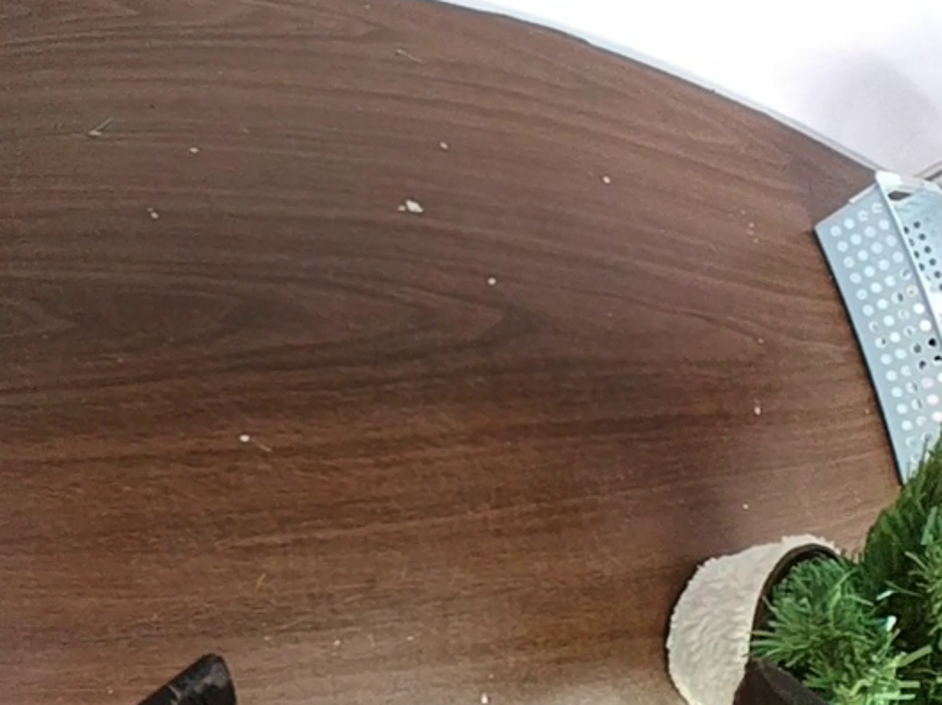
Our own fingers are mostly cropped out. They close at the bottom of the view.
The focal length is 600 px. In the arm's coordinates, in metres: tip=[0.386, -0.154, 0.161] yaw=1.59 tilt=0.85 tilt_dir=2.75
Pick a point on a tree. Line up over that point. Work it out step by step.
Tree: pixel (935, 604)
Spot straight below the gripper: (327, 633)
Gap right in the picture ≈ 0.131 m
Gap up in the picture ≈ 0.005 m
Picture right, in the arm's axes = (cos(yaw), sin(yaw)) = (cos(1.59), sin(1.59)) = (-0.019, 1.000)
Picture up, in the arm's axes = (-sin(yaw), cos(yaw)) = (-1.000, -0.019)
Move = gap right × picture right + gap up × picture up = 0.131 × (-0.019, 1.000) + 0.005 × (-1.000, -0.019) = (-0.007, 0.131) m
New position = tip + move = (0.386, -0.154) + (-0.007, 0.131) = (0.379, -0.023) m
Distance to move = √((-0.007)² + 0.131²) = 0.131 m
Lined up before the move (within 0.02 m)? 0.131 ≥ 0.02, so no
